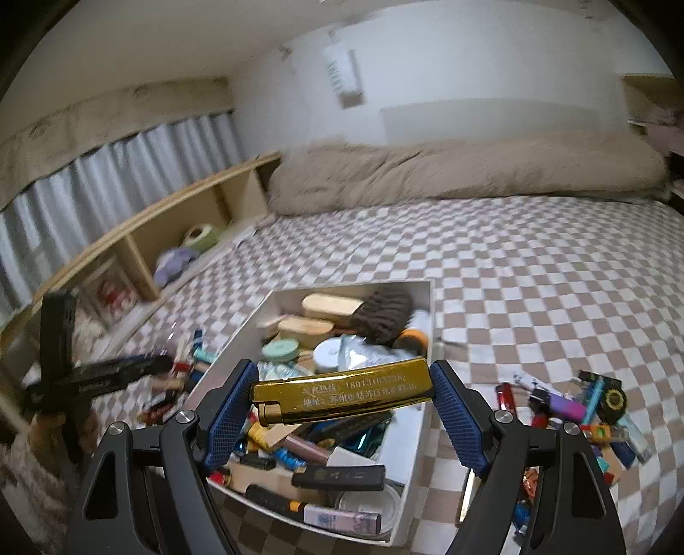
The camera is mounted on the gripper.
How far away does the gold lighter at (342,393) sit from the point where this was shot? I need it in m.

0.101 m

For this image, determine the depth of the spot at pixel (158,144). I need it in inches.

34.2 in

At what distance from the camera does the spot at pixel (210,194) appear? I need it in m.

1.154 m

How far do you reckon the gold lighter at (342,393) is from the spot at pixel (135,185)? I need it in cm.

127.5 cm

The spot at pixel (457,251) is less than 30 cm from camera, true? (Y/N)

N

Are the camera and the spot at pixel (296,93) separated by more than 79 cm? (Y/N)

Y

